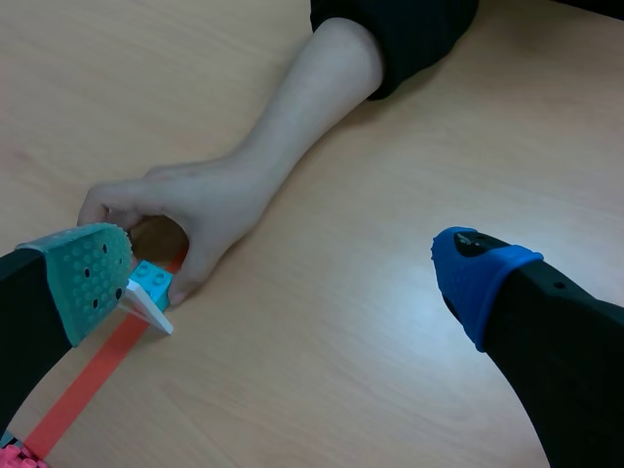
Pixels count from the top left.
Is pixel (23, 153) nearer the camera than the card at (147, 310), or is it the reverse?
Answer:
the card at (147, 310)
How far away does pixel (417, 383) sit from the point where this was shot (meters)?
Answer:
0.286 meters
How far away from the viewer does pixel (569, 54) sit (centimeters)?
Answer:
45.5 centimeters
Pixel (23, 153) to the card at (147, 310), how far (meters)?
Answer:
0.259 meters
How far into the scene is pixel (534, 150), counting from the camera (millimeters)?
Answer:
387 millimeters
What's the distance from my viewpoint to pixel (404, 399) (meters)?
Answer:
0.281 meters
